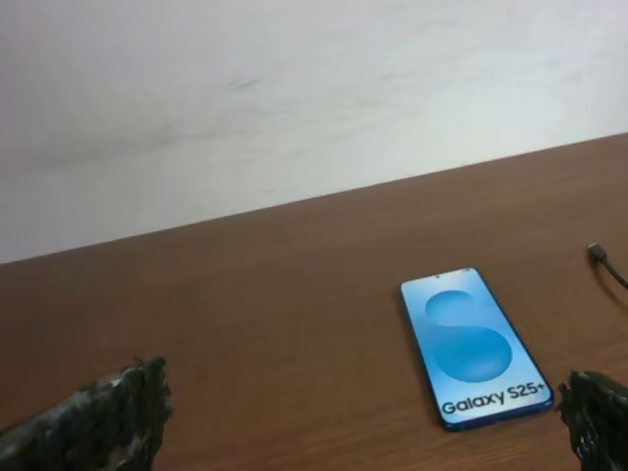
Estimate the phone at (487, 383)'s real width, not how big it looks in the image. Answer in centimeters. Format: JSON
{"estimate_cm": 7}
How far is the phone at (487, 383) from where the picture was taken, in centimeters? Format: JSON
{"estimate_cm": 30}
